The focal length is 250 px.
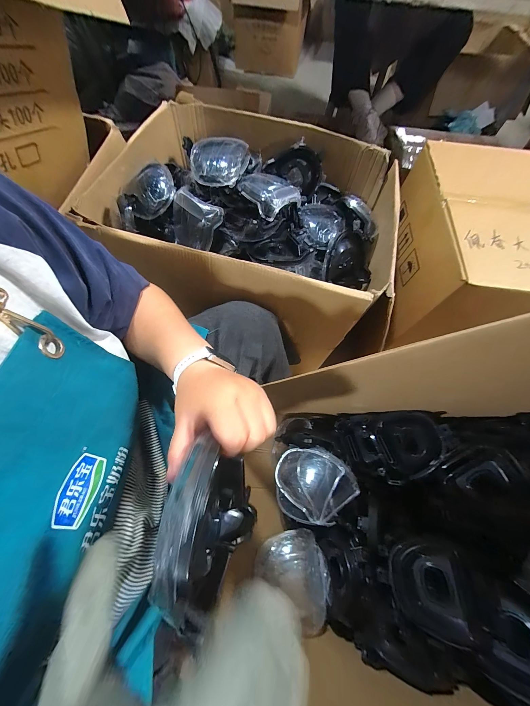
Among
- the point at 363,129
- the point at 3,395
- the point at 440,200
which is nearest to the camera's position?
the point at 3,395

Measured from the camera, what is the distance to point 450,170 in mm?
548

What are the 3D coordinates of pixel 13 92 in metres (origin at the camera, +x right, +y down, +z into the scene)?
(-0.386, -0.401, 0.382)

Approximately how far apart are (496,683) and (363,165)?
992 mm

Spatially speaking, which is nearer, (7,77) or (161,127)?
(7,77)

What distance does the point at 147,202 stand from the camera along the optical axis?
21.85 inches

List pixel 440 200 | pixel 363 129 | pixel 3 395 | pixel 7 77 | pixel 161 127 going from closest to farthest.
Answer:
pixel 3 395
pixel 7 77
pixel 440 200
pixel 161 127
pixel 363 129

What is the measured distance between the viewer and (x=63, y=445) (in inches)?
8.62

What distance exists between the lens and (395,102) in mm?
1061

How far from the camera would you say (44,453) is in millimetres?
204

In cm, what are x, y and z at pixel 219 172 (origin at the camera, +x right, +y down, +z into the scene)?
(-9.9, -39.1, 53.7)

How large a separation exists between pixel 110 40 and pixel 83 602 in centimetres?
190.1

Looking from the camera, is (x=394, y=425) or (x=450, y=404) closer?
(x=450, y=404)

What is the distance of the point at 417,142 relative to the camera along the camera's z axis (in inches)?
43.16

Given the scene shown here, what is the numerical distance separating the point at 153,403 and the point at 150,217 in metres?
0.43

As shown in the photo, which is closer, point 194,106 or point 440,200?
point 440,200

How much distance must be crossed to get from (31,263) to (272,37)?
2.09m

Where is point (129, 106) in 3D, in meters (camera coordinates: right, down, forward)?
(-0.536, -0.974, 0.981)

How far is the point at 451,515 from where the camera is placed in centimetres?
43.6

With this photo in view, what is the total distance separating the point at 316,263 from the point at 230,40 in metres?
2.02

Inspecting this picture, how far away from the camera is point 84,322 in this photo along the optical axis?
0.25 m

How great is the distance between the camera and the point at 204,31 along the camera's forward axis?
43.29 inches

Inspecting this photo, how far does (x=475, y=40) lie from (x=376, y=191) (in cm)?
155.7
